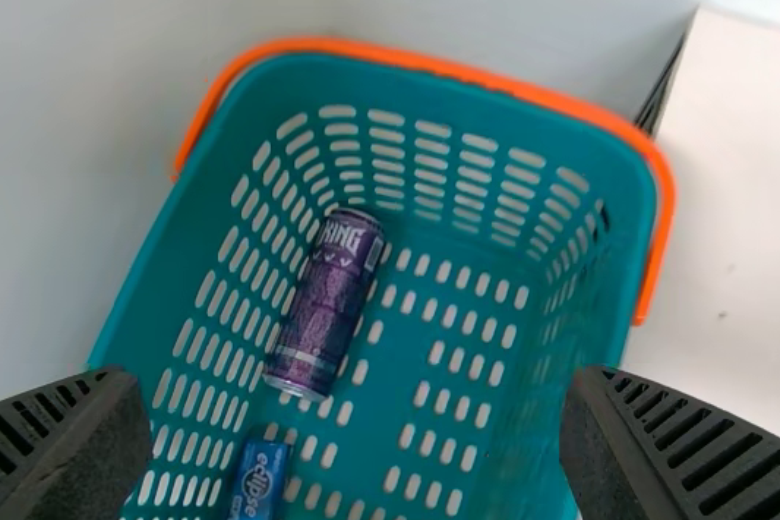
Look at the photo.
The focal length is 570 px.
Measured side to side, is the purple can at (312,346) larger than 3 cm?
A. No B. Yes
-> B.
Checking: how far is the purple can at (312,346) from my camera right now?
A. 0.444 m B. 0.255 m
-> A.
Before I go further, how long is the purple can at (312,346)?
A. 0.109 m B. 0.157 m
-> B.
